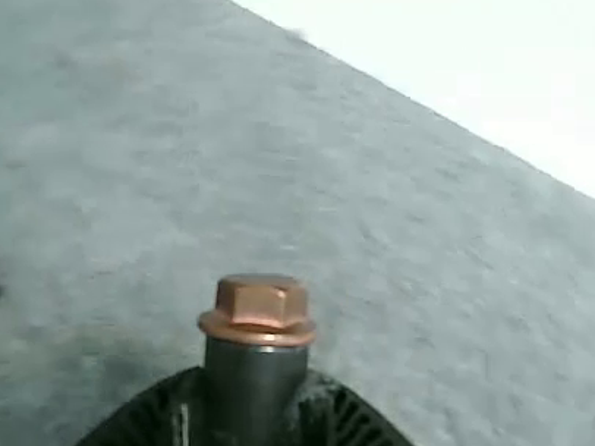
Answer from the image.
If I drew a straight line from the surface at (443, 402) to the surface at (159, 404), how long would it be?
17.0 cm
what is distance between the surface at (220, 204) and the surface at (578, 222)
21.8 cm
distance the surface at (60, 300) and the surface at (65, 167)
7.9 cm
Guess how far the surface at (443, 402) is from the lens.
25.6 cm
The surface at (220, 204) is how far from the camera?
31.1 cm
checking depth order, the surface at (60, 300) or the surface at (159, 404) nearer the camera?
the surface at (159, 404)
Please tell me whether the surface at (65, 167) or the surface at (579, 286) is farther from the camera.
the surface at (579, 286)
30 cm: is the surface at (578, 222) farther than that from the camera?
yes
